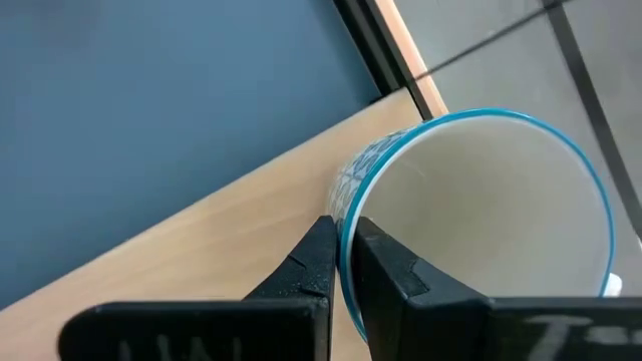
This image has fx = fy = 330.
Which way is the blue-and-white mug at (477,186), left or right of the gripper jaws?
right

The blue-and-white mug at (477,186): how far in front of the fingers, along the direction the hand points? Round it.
4 centimetres

